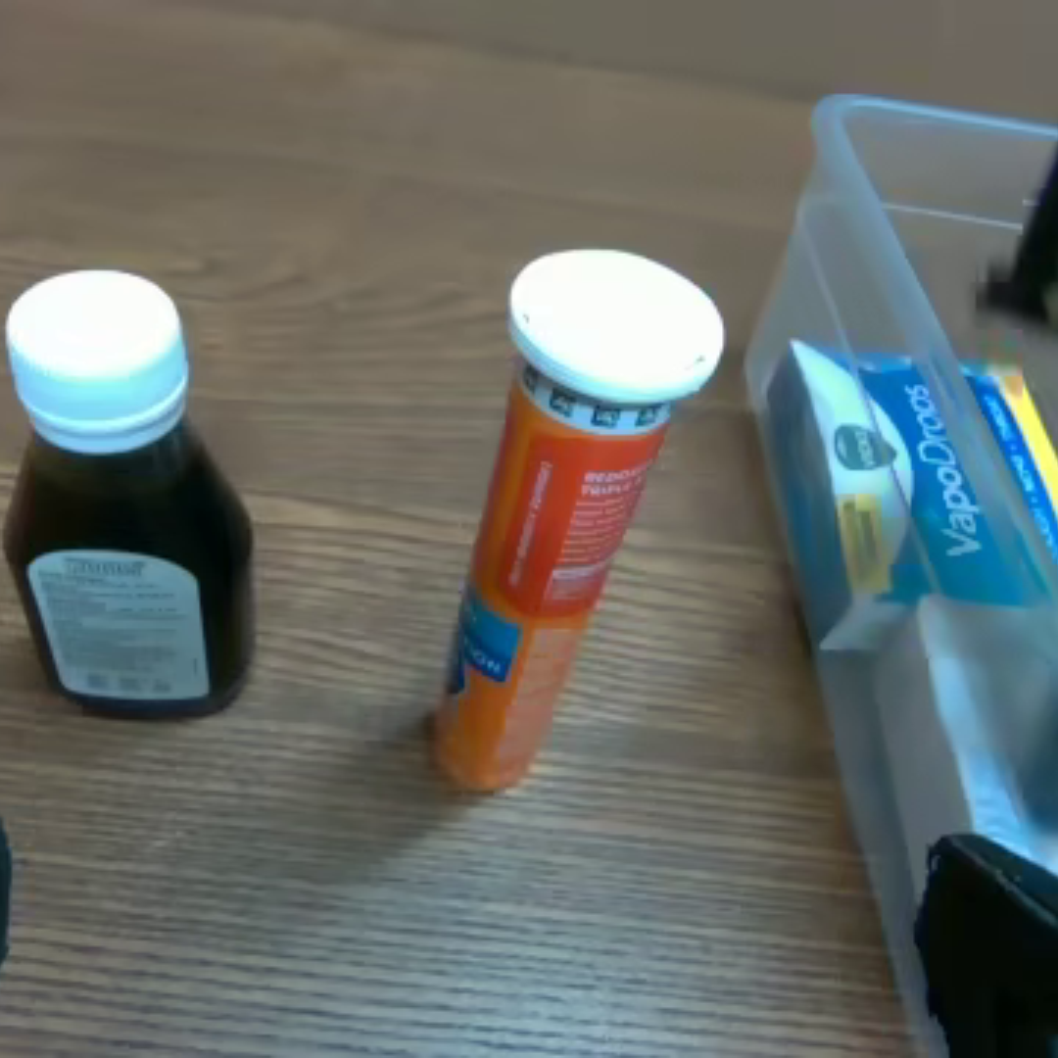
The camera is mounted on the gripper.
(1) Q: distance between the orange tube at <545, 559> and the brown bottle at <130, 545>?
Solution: Best guess: 82 mm.
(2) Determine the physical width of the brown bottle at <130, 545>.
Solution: Probably around 44 mm.
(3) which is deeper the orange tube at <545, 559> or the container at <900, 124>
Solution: The container is the more distant one.
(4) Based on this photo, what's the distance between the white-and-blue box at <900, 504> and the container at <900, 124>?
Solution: 135 mm or so.
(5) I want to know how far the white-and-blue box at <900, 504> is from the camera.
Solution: Depth: 264 mm.
